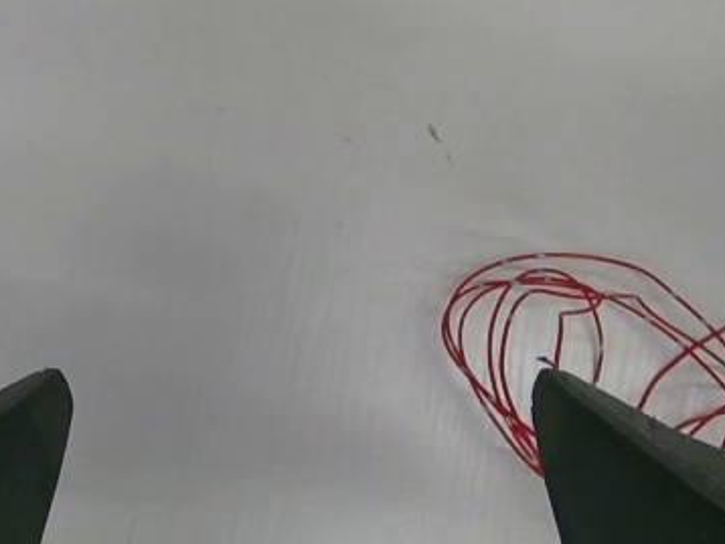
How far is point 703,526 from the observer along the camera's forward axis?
8.8 centimetres

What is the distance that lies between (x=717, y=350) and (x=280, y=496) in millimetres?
175

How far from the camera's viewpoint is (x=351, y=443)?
11.90 inches

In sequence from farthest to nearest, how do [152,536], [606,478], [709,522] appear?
[152,536] → [606,478] → [709,522]

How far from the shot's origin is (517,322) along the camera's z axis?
30.8 centimetres

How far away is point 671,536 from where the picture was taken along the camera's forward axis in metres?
0.096

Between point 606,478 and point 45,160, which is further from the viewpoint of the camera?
point 45,160

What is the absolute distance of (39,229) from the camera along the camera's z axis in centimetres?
30.3

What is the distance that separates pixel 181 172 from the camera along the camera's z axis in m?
0.307

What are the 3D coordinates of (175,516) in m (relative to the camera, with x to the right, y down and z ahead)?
(-0.074, 0.095, 0.298)

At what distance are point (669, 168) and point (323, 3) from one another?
5.84 inches

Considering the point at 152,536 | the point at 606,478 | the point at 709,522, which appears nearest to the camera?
the point at 709,522

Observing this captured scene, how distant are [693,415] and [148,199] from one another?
0.736 ft

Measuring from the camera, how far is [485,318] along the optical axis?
0.308 m

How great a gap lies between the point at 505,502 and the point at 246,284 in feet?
0.424

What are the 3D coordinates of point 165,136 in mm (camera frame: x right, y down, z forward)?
(-80, -53, 308)

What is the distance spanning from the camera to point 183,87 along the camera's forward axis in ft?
1.017

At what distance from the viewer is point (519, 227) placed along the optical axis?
311mm

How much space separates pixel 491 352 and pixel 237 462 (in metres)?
0.105

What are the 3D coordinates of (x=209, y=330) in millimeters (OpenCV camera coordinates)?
(-62, 23, 303)

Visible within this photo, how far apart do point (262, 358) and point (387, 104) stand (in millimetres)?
110

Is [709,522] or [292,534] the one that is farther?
[292,534]
